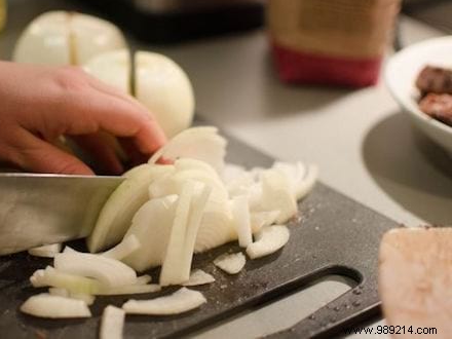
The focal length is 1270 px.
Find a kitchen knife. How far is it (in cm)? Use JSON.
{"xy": [28, 212], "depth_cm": 77.9}
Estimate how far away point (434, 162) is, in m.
0.946
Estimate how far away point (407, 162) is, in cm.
94.6
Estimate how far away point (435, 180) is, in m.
0.920
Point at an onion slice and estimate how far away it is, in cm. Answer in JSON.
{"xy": [184, 232], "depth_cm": 77.6}
